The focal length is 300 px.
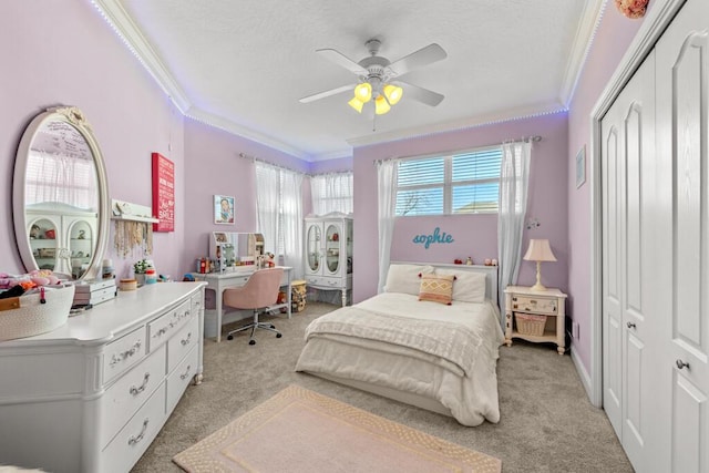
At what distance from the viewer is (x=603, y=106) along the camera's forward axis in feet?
6.78

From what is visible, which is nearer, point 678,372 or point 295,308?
point 678,372

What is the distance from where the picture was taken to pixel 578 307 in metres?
2.86

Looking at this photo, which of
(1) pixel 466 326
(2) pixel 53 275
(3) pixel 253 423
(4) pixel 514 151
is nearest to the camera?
(2) pixel 53 275

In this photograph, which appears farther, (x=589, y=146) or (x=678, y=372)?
(x=589, y=146)

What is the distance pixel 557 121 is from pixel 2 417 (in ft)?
16.4

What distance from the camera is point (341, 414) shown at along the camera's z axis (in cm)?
215

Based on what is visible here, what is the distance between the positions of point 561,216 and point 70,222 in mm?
4539

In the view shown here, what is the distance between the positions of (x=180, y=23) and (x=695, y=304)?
3348 mm

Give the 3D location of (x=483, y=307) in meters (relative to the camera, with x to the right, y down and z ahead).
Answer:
(1.40, 0.77, 3.29)

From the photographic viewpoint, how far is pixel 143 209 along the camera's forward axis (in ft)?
8.67

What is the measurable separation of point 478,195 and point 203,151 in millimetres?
3751

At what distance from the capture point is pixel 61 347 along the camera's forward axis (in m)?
1.23

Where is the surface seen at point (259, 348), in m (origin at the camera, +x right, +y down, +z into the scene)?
(-1.06, 1.25, 3.38)

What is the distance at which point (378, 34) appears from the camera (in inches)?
93.1

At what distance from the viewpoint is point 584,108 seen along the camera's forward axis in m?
2.65

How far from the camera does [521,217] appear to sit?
3.75 metres

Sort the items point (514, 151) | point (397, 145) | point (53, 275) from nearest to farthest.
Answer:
1. point (53, 275)
2. point (514, 151)
3. point (397, 145)

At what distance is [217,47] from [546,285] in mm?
4232

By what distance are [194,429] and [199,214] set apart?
279cm

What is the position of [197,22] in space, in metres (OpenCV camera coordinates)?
(-1.17, -1.60, 2.26)

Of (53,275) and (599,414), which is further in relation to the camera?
(599,414)

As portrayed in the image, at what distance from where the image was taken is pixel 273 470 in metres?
1.63
